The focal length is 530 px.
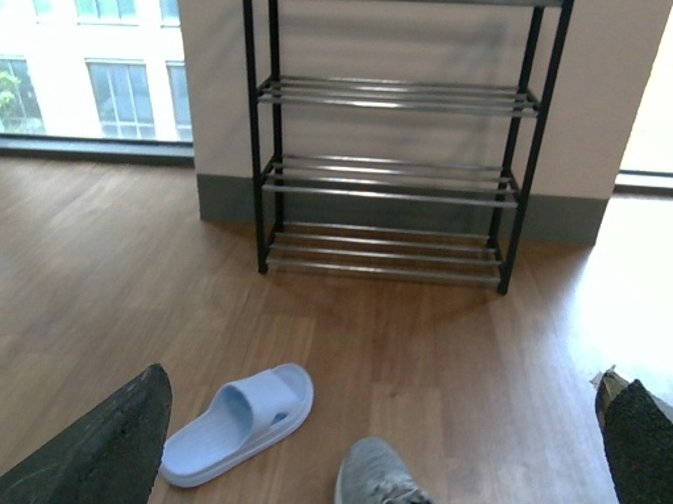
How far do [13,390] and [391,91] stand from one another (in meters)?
0.82

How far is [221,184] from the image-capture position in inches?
46.57

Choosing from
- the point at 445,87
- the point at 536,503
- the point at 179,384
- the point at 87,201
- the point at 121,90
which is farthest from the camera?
the point at 121,90

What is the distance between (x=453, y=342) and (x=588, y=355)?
21.5cm

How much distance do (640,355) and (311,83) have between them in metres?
0.76

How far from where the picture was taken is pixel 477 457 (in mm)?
679

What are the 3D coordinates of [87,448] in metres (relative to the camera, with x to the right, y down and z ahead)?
(-0.036, 0.028, 0.073)

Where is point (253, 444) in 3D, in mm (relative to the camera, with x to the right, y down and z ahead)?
(-105, 243, 653)

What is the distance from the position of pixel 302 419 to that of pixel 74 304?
52.4 cm

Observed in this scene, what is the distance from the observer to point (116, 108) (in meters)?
1.72

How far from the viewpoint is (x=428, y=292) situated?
981 millimetres

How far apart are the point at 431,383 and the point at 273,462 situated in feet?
0.87

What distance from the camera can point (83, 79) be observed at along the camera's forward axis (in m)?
1.68

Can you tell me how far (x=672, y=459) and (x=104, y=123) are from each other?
1.92 metres

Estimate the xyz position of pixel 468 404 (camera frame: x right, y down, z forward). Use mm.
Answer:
(191, 222, 757)

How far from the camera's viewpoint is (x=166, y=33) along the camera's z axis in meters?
1.58

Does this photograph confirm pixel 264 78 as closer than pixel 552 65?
No

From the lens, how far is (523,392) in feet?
2.55

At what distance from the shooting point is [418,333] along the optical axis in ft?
2.91

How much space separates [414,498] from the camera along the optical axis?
0.49m

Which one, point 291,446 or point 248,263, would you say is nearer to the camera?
point 291,446

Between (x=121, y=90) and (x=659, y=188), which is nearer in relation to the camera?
(x=659, y=188)

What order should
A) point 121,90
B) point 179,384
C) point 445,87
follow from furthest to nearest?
point 121,90
point 445,87
point 179,384
